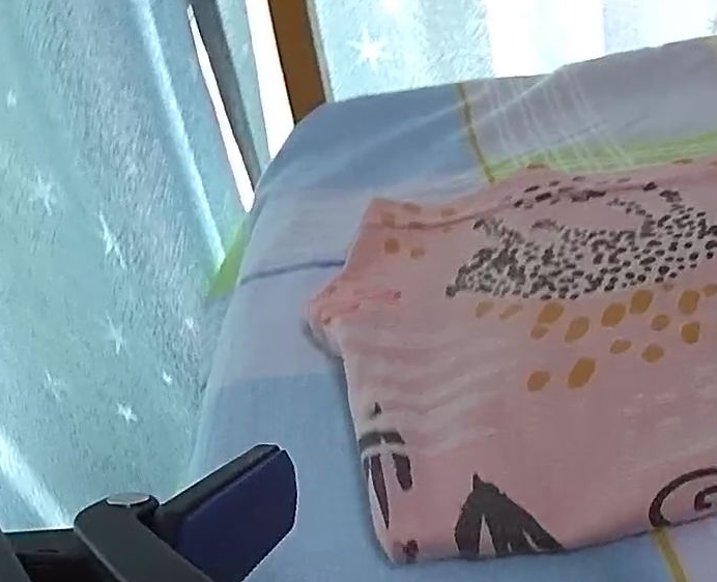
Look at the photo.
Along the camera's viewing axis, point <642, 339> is 0.24 m out.
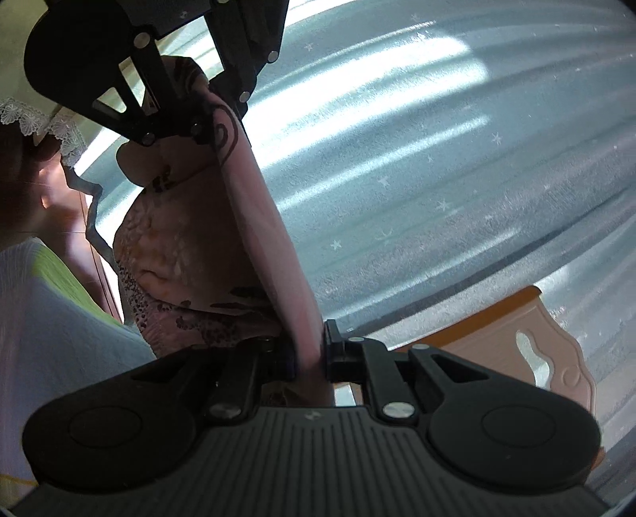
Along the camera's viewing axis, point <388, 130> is 0.49 m out.
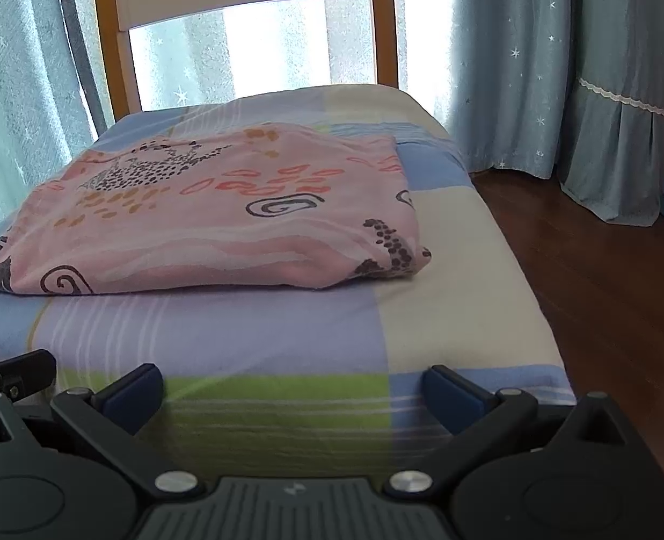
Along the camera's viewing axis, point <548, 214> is 0.94 m out.
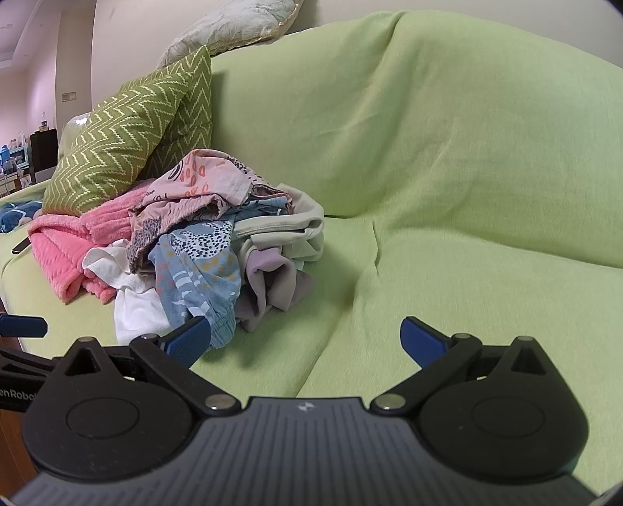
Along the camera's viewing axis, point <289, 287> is 0.31 m out.
